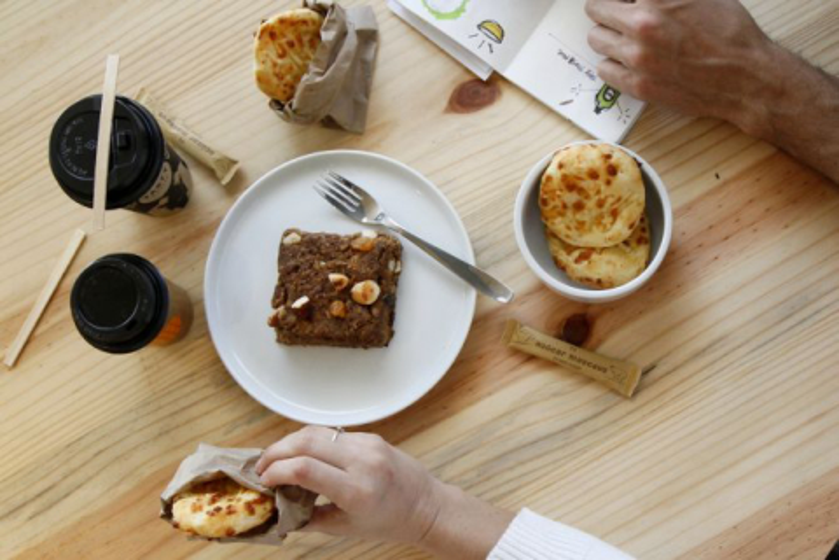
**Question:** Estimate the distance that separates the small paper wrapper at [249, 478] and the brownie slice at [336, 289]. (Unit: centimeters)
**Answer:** Approx. 16.8cm.

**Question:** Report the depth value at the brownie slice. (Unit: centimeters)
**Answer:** Approx. 96.4cm.

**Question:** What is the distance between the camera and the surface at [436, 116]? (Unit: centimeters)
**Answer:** Approx. 100.7cm.

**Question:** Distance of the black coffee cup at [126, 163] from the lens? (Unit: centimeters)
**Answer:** Approx. 92.7cm.

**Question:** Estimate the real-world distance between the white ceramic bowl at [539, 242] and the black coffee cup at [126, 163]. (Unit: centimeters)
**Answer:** Approx. 32.5cm.

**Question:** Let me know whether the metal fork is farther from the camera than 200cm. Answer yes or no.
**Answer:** No.

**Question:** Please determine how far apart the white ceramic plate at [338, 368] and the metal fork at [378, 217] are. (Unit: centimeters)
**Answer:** Approx. 12.5cm.

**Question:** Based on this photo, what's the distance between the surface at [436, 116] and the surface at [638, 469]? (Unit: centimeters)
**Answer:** Approx. 32.8cm.

